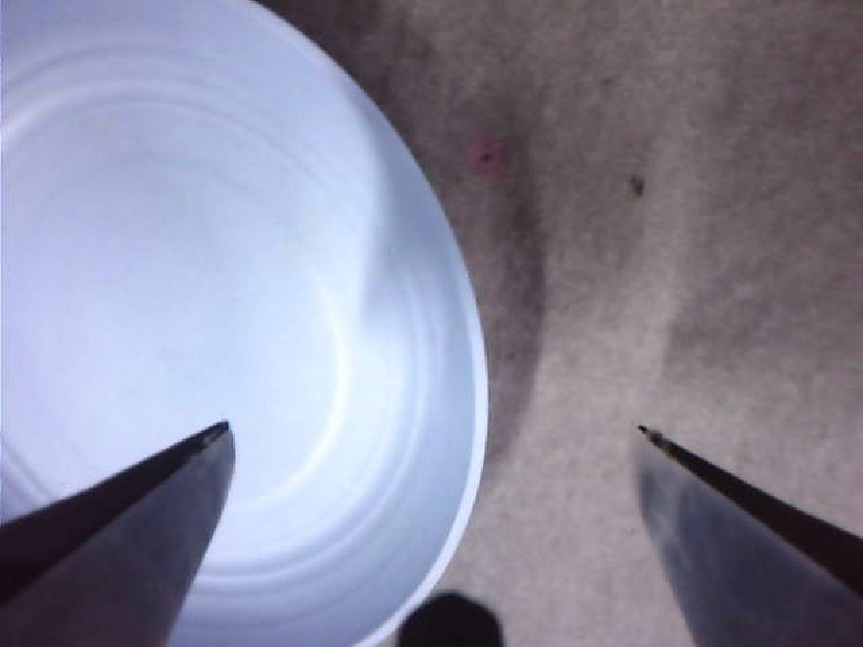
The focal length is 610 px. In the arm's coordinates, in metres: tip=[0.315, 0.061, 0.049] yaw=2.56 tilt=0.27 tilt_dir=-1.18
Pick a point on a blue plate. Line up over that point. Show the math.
Blue plate: pixel (202, 309)
Where the gripper would land: (466, 395)
Error right in the image ≈ -0.085 m
Error up in the image ≈ 0.016 m
Image right, in the arm's axes = (cos(yaw), sin(yaw)) = (cos(2.56), sin(2.56)) = (-0.836, 0.549)
Image up, in the arm's axes = (-sin(yaw), cos(yaw)) = (-0.549, -0.836)
Move = error right · image right + error up · image up = -0.085 · (-0.836, 0.549) + 0.016 · (-0.549, -0.836) = (0.062, -0.060) m
New position = tip + move = (0.315, 0.061) + (0.062, -0.060) = (0.377, 0.001) m
Distance to move = √(0.062² + (-0.060)²) = 0.086 m
Lined up before moving (within 0.02 m)? 0.086 ≥ 0.02, so no
